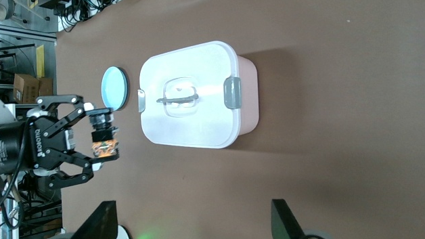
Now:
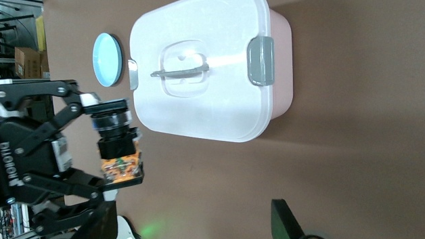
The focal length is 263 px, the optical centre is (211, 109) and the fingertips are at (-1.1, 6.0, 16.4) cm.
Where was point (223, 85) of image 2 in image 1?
[208, 108]
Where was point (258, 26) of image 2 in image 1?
[230, 70]
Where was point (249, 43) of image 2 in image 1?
[225, 81]
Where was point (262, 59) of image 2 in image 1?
[233, 92]
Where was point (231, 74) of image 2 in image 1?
[214, 101]
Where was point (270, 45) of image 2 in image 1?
[238, 83]
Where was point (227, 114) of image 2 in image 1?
[211, 129]
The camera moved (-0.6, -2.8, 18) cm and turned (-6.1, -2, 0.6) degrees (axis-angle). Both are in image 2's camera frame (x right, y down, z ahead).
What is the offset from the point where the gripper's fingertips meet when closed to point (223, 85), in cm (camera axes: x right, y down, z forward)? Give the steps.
Match in image 1: (208, 108)
Lens distortion: small
Corrected for the turn = (208, 108) rotated by (6.1, 2, -0.6) degrees = (217, 80)
Shift in x = 217 - 223 = -6 px, too small to triangulate
Depth ≈ 40.2 cm
Right of the camera = (x - centre x) · depth / focal length = (223 - 211) · 40.2 / 263 = 1.8 cm
Down from the camera = (y - centre y) · depth / focal length = (85 - 109) · 40.2 / 263 = -3.7 cm
From the fingertips = (right, down, depth) - fingertips = (1.8, -3.7, 40.2) - (-1.1, 6.0, 16.4) = (2.9, -9.7, 23.8) cm
Would closing now pinch that exact spot? no
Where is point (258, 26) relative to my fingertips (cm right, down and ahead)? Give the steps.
Match in image 1: (230, 70)
Lens distortion: small
Corrected for the turn = (230, 70) rotated by (6.1, 2, -0.6) degrees = (239, 40)
Shift in x = 239 - 258 = -19 px
Pixels from centre = 239 - 211 = 28 px
Depth = (focal length · move right - pixels from centre · move ahead) / shift = (263 · (-0.6) - 28 · 18) / (-19) = (-157.8 - 504) / (-19) = -661.8 / (-19) = 34.8 cm
Right of the camera = (x - centre x) · depth / focal length = (258 - 211) · 34.8 / 263 = 6.2 cm
Down from the camera = (y - centre y) · depth / focal length = (26 - 109) · 34.8 / 263 = -11.0 cm
From the fingertips = (right, down, depth) - fingertips = (6.2, -11.0, 34.8) - (-1.1, 6.0, 16.4) = (7.3, -17.0, 18.4) cm
Would closing now pinch that exact spot? no
